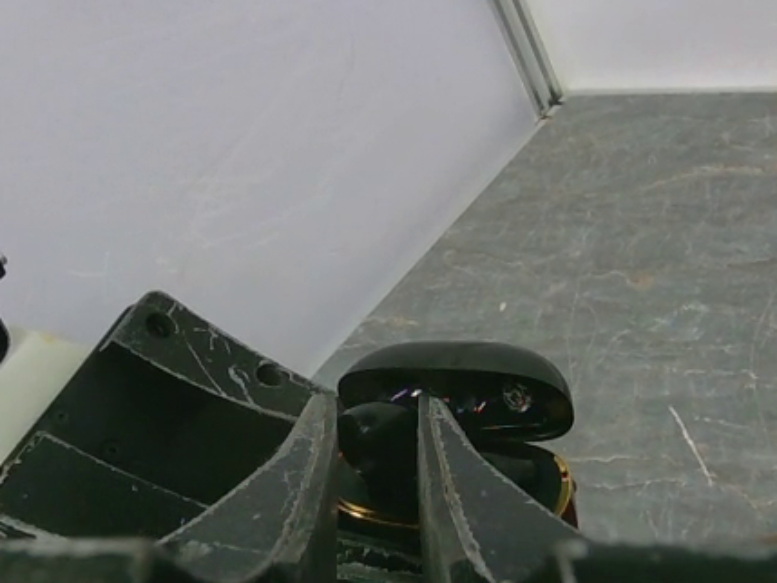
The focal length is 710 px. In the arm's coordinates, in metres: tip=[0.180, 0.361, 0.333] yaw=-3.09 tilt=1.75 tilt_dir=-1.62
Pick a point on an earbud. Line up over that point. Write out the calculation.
Earbud: at (368, 430)
Going straight down, the gripper lands at: (384, 417)
Gap right in the picture ≈ -0.004 m
Gap up in the picture ≈ -0.002 m
Picture right, in the arm's axes = (cos(yaw), sin(yaw)) = (cos(-3.09), sin(-3.09)) = (-0.999, -0.052)
Picture up, in the arm's axes = (-sin(yaw), cos(yaw)) = (0.052, -0.999)
Move = gap right × picture right + gap up × picture up = -0.004 × (-0.999, -0.052) + (-0.002) × (0.052, -0.999) = (0.004, 0.002) m
Goal = tip + move = (0.180, 0.361) + (0.004, 0.002) = (0.184, 0.363) m
Distance to move = √(0.004² + 0.002²) = 0.004 m
Lined up already (within 0.02 m)? 0.004 < 0.02, so yes
